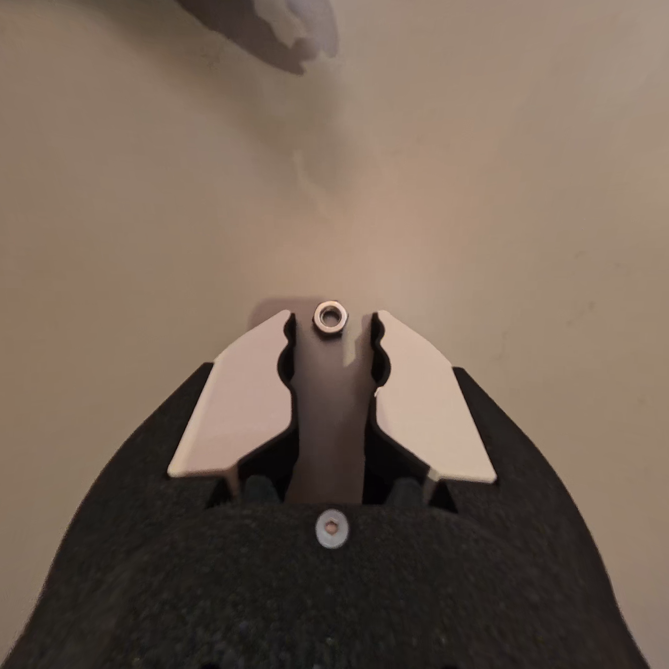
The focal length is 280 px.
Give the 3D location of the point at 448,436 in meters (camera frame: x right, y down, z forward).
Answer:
(0.029, 0.026, 0.070)

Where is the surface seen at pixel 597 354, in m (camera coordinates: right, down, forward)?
(0.133, 0.010, 0.142)

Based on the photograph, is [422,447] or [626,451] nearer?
[422,447]

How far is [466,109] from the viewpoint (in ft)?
0.558

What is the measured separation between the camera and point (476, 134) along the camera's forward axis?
0.167 metres

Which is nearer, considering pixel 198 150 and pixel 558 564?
pixel 558 564

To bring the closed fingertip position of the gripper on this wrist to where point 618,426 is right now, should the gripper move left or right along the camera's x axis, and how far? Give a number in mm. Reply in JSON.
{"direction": "right", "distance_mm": 137}

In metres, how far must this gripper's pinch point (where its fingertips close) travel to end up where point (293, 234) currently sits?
0.054

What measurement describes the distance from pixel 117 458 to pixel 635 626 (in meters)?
0.211

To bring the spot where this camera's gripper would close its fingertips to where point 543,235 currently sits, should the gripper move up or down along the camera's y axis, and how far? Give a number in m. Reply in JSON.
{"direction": "up", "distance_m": 0.045}

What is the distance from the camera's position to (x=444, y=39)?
0.589ft

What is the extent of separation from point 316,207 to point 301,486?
147mm

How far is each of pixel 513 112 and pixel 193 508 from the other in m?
0.244

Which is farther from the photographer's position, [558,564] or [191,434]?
[191,434]

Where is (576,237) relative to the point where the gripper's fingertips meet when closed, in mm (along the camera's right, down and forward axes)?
(133, -44, 11)

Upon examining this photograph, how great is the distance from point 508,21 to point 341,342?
0.236 metres

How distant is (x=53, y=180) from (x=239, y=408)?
19.9cm

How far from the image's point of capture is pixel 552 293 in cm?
14.8

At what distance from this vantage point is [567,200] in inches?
6.23

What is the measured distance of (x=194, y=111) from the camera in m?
0.172

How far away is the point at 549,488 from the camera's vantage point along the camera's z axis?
0.197 feet

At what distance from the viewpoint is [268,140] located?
168mm

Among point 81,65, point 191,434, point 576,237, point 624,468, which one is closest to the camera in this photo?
point 191,434

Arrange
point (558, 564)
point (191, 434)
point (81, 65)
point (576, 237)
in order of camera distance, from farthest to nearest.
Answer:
point (81, 65), point (576, 237), point (191, 434), point (558, 564)

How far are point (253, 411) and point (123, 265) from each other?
0.449ft

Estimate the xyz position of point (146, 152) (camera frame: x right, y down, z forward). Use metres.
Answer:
(-0.112, -0.109, 0.168)

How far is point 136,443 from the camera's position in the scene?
67 millimetres
